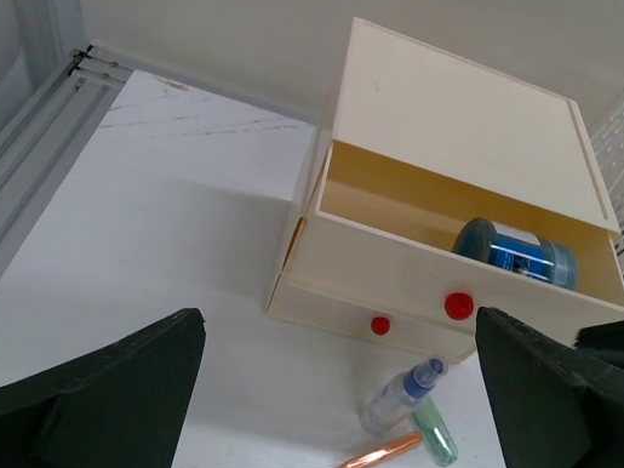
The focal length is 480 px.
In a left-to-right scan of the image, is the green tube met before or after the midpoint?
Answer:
After
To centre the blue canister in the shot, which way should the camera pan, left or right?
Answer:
Right
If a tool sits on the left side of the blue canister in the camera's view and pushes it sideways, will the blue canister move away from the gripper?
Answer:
Yes
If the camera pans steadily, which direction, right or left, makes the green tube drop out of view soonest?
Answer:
Left
